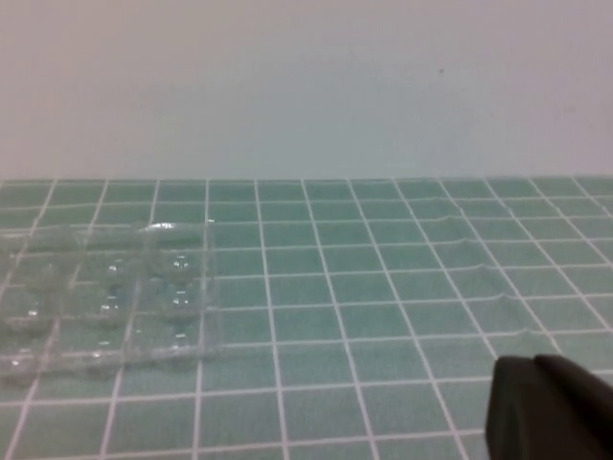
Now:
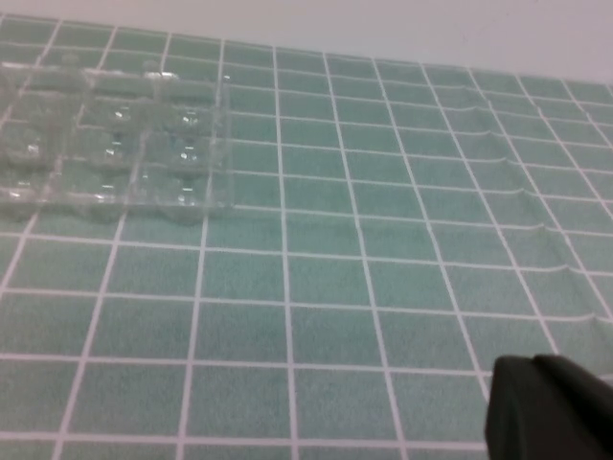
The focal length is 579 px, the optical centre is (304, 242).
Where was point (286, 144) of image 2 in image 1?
[273, 275]
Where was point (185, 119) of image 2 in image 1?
[175, 264]
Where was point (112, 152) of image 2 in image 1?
[107, 307]
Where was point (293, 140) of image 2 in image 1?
[279, 270]
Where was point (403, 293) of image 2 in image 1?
[399, 418]
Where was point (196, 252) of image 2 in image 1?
[192, 399]
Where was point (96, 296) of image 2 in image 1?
[97, 458]
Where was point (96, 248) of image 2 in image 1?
[95, 408]
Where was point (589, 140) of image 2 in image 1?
[562, 235]
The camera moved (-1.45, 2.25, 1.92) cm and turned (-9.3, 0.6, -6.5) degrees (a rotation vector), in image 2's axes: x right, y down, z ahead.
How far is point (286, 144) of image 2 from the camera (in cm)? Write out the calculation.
In image 1: (273, 275)
Lens distortion: small
With the camera's turn undone = (273, 275) rotated by (9.3, -0.6, 6.5) degrees = (269, 177)
Parallax in y = 177 - 144 = 33 px
Pixels from centre = 177 - 242 = -65 px
Depth = (focal length · move down - pixels from centre · move ahead) / parallax = (579 · 2.25 - (-65) · 1.92) / 33 = (1302.75 - (-124.8)) / 33 = 1427.55 / 33 = 43.3 cm
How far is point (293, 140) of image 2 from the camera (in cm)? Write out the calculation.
In image 1: (279, 270)
Lens distortion: small
With the camera's turn undone = (279, 270) rotated by (9.3, -0.6, 6.5) degrees = (275, 173)
Parallax in y = 173 - 140 = 33 px
Pixels from centre = 173 - 242 = -69 px
Depth = (focal length · move down - pixels from centre · move ahead) / parallax = (579 · 2.25 - (-69) · 1.92) / 33 = (1302.75 - (-132.48)) / 33 = 1435.23 / 33 = 43.5 cm
